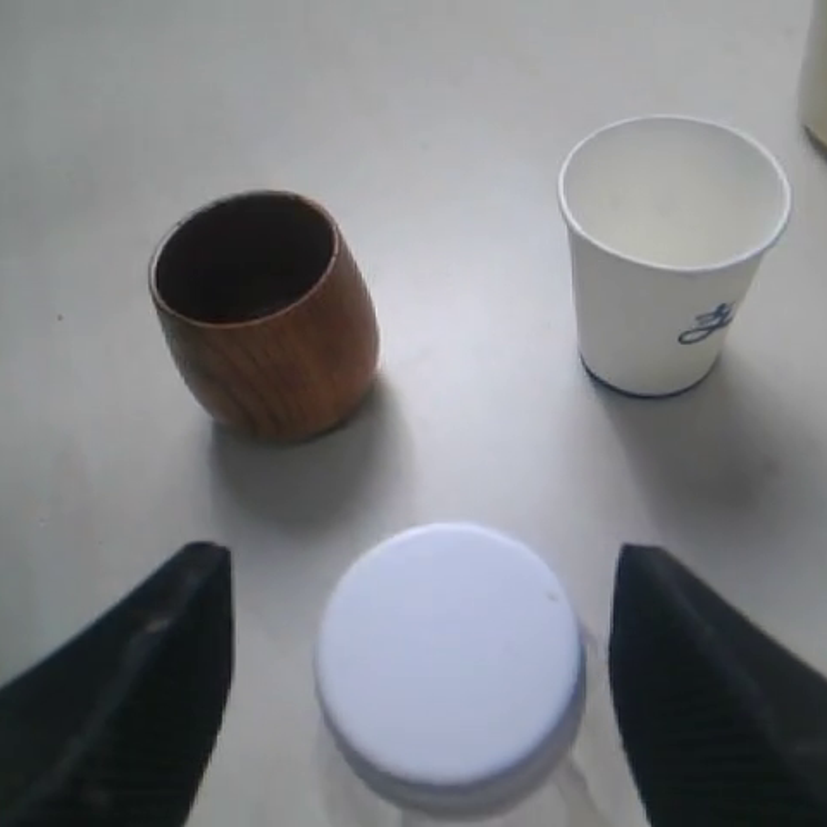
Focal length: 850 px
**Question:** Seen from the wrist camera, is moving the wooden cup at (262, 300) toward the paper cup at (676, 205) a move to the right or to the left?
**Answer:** right

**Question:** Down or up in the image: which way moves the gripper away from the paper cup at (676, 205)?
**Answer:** down

